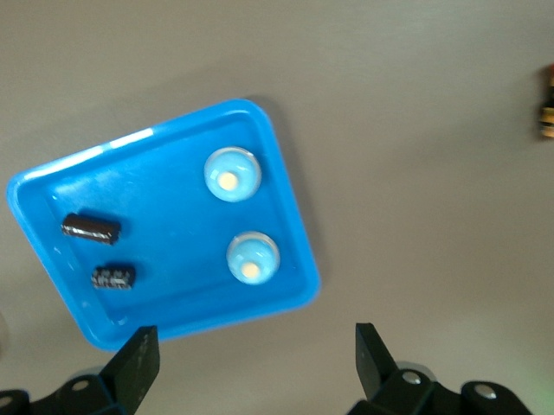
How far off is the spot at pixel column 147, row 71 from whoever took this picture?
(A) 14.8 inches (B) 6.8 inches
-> (A)
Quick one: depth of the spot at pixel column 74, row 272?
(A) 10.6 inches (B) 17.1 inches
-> (B)
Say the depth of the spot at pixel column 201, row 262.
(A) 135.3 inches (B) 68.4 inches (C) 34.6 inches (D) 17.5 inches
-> (D)
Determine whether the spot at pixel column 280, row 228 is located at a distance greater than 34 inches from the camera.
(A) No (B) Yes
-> (A)
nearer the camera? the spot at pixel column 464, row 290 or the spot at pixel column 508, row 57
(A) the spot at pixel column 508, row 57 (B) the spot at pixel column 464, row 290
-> (A)
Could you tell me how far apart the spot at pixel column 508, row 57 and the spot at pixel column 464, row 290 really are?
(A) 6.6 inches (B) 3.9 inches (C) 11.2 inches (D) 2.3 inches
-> (C)
